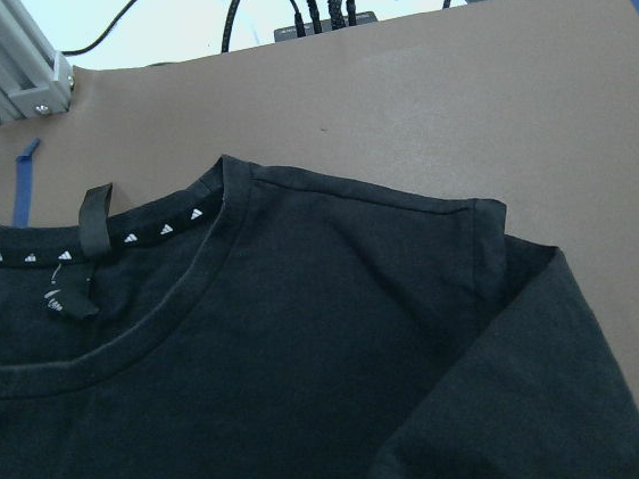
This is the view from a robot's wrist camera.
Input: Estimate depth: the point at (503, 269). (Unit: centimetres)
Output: I'd estimate 25.8 cm.
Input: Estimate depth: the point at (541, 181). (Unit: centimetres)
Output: I'd estimate 28.8 cm.
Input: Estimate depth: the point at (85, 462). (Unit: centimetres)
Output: I'd estimate 24.2 cm.
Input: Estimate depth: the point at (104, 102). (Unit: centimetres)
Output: I'd estimate 33.7 cm.
